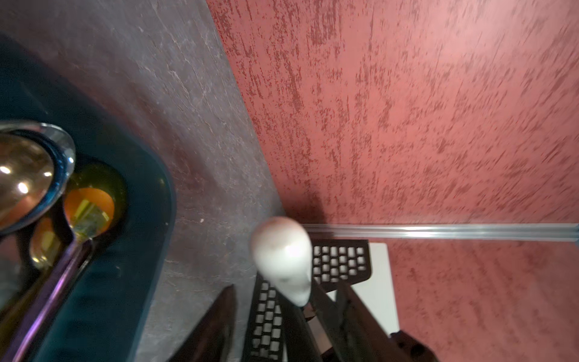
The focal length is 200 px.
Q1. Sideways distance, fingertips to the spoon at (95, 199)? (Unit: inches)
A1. Left: 5.5 inches

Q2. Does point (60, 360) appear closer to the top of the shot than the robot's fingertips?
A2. No

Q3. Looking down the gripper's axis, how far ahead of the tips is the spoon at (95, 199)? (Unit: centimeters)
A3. 6.3 centimeters

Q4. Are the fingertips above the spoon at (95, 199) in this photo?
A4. No

